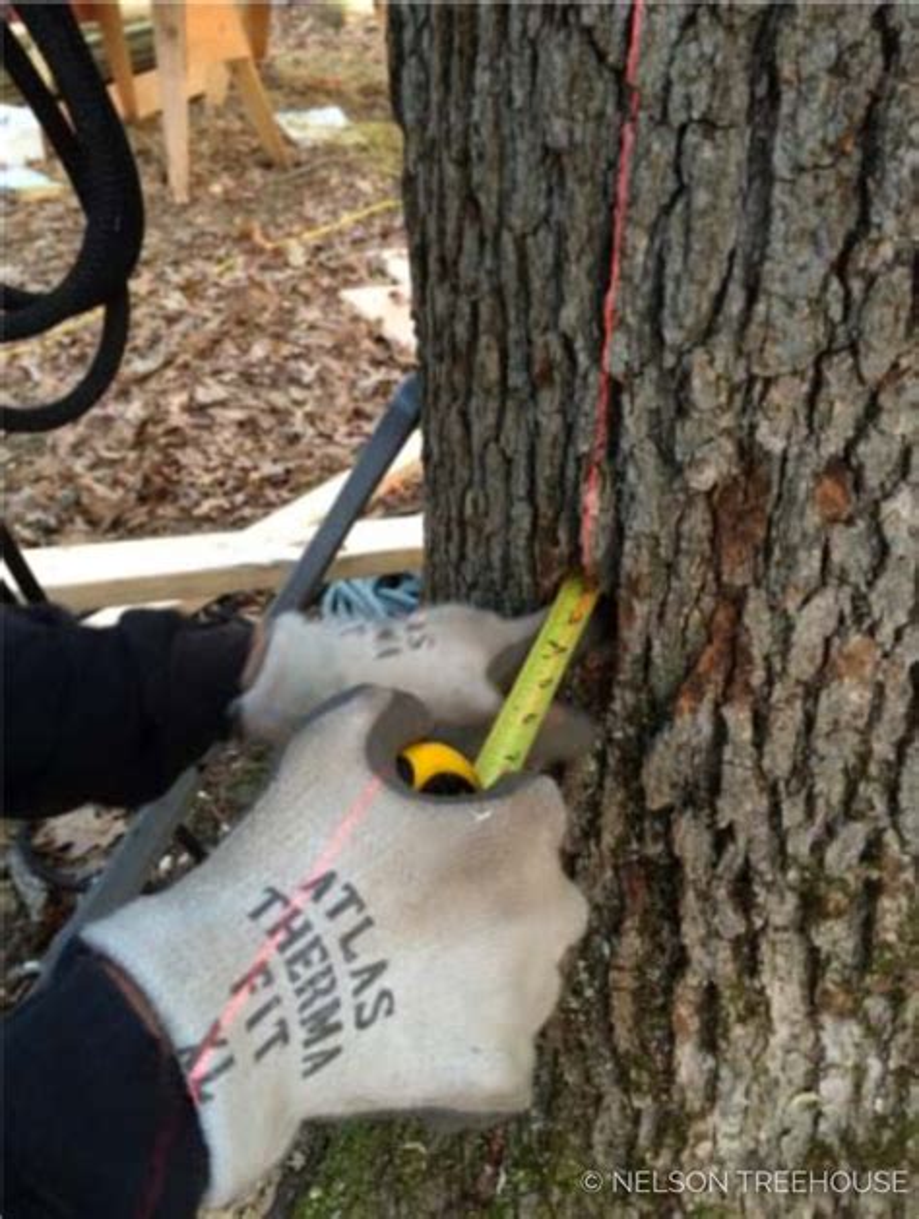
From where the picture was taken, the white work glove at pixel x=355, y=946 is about 29 inches away.
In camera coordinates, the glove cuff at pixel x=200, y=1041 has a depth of 28 inches.
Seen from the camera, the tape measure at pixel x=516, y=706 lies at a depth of 31 inches.
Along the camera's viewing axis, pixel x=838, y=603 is 29 inches out.
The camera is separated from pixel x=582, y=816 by 33 inches.
